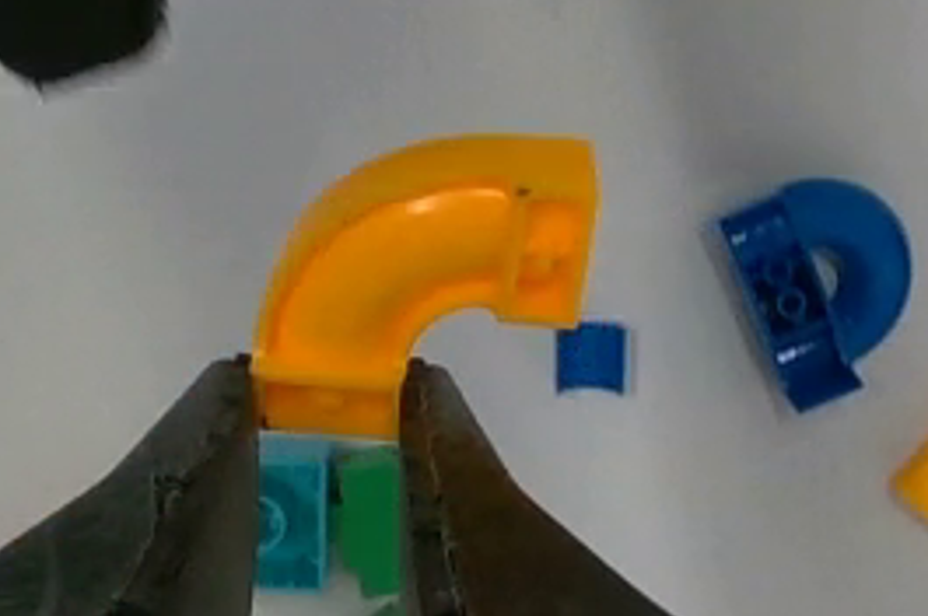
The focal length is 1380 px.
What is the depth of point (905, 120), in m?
0.31
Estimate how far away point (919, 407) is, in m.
0.32
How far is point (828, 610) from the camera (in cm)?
33.0
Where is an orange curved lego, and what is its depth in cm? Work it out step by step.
Pixel: (439, 229)
Opposite edges: (267, 288), (579, 288)
Span in the image = 579 - 267 = 312 px
Real span ≈ 3.0 cm
Depth = focal length * real span / span in the image = 1380 * 3.0 / 312 = 13.3 cm
